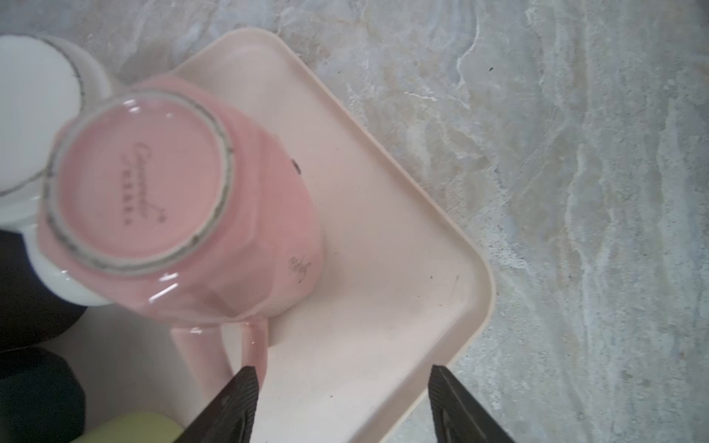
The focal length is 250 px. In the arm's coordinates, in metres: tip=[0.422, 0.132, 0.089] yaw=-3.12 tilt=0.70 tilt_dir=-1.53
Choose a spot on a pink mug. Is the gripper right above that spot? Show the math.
Pink mug: pixel (178, 217)
Where the gripper would land: (341, 347)
Gap right in the picture ≈ -0.038 m
Gap up in the picture ≈ 0.047 m
Picture right, in the arm's axes = (cos(yaw), sin(yaw)) = (cos(-3.12), sin(-3.12)) = (-1.000, -0.022)
Picture up, in the arm's axes = (-sin(yaw), cos(yaw)) = (0.022, -1.000)
Move = gap right · picture right + gap up · picture up = -0.038 · (-1.000, -0.022) + 0.047 · (0.022, -1.000) = (0.039, -0.046) m
Target = tip + move = (0.422, 0.132) + (0.039, -0.046) = (0.461, 0.086) m
Distance to move = √(0.039² + (-0.046)²) = 0.060 m
Lined up (within 0.02 m)? 0.060 ≥ 0.02, so no
